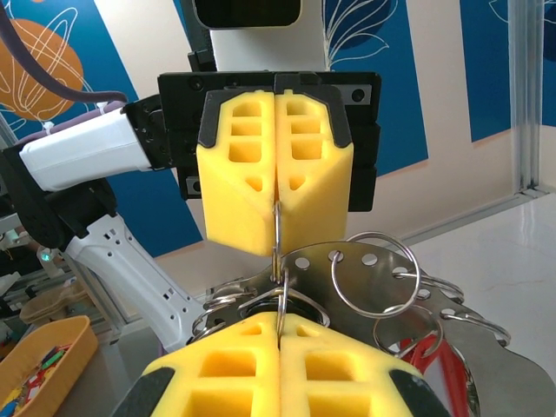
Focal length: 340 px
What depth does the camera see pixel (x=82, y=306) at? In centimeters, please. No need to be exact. 86
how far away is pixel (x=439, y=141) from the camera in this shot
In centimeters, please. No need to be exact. 76
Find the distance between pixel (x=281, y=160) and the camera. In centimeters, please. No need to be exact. 10
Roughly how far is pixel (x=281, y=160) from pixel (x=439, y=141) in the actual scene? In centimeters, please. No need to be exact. 76
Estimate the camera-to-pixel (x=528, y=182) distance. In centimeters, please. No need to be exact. 82
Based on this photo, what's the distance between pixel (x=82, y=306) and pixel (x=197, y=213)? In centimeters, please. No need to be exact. 43
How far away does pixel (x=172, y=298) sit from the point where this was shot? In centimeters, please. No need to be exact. 43
